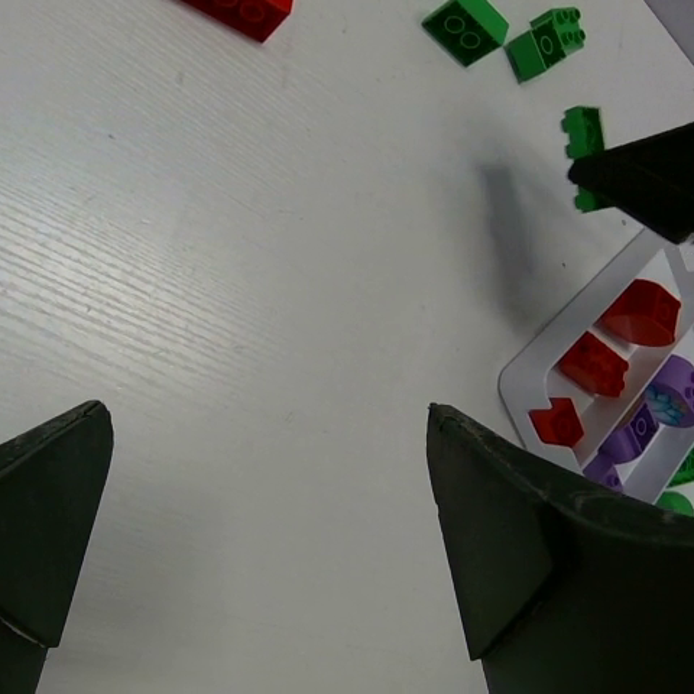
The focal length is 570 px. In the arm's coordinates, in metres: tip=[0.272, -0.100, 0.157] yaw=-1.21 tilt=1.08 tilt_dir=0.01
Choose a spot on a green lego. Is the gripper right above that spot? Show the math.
Green lego: at (466, 28)
Going straight down, the gripper lands at: (113, 410)
Offset right in the image ≈ 0.215 m
Offset up in the image ≈ 0.256 m
Image right, in the arm's axes = (cos(yaw), sin(yaw)) = (cos(-1.21), sin(-1.21)) = (0.353, -0.936)
Image up, in the arm's axes = (-sin(yaw), cos(yaw)) = (0.936, 0.353)
Move = offset right * image right + offset up * image up = 0.215 * (0.353, -0.936) + 0.256 * (0.936, 0.353) = (0.316, -0.111) m
Target = tip + move = (0.272, -0.100) + (0.316, -0.111) = (0.588, -0.211) m
Distance to move = sqrt(0.316^2 + (-0.111)^2) = 0.335 m
Lined up (within 0.02 m)? 0.335 >= 0.02, so no
